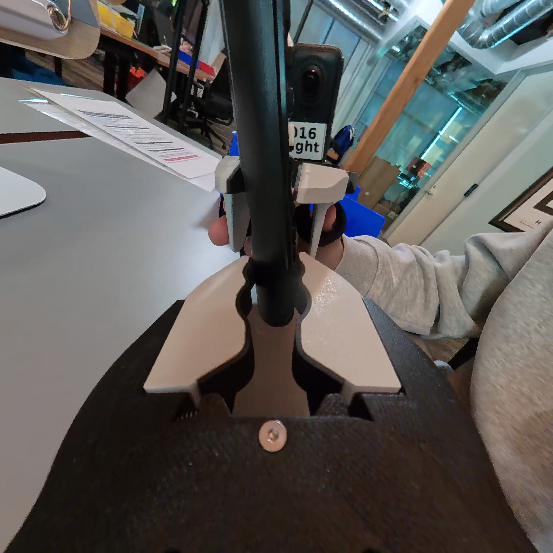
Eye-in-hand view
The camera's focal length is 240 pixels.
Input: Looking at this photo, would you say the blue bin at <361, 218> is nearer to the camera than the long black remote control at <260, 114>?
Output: No
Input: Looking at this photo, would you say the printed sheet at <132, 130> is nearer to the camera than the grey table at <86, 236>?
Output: No
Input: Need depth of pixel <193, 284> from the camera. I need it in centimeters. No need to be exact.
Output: I'd estimate 23 cm.
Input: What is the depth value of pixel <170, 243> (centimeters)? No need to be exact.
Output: Depth: 26 cm.
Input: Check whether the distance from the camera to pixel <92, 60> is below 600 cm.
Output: Yes
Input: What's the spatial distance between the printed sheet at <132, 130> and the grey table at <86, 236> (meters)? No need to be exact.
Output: Somewhere around 0.36 m.
